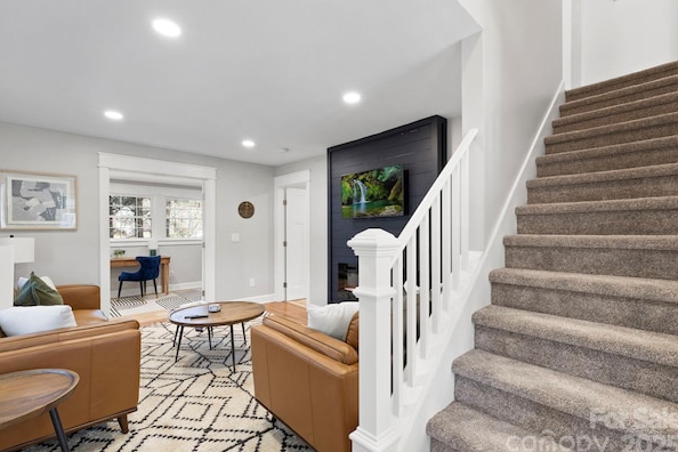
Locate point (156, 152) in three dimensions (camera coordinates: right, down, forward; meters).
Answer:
(-2.49, -1.01, 4.65)

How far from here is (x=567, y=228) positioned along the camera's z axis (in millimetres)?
2011

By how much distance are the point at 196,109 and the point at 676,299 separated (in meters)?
3.60

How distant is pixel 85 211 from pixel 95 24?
113 inches

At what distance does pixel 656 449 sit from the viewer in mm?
1047

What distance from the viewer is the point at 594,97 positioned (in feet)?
9.16

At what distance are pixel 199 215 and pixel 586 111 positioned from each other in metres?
7.38

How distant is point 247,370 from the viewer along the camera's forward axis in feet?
9.55

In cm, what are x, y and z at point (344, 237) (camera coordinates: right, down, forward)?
(7, 17, 461)

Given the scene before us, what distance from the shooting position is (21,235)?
367 cm

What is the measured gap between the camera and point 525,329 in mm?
1533

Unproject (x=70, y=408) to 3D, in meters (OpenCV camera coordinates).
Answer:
(-1.40, 0.95, 1.75)

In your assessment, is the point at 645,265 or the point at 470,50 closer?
the point at 645,265

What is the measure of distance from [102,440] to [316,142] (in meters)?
3.60

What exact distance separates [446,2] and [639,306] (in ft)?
5.60

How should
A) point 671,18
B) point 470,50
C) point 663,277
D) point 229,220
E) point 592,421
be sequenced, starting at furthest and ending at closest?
point 229,220 > point 671,18 > point 470,50 > point 663,277 > point 592,421

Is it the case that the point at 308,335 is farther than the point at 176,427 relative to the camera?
No

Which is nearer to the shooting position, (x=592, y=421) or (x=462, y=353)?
(x=592, y=421)

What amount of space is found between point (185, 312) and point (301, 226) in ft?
9.95

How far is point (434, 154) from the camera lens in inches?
139

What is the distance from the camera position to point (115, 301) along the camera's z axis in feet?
19.2

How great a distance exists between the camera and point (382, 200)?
397 cm

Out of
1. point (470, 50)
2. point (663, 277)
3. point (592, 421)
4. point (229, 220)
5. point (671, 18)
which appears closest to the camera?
point (592, 421)
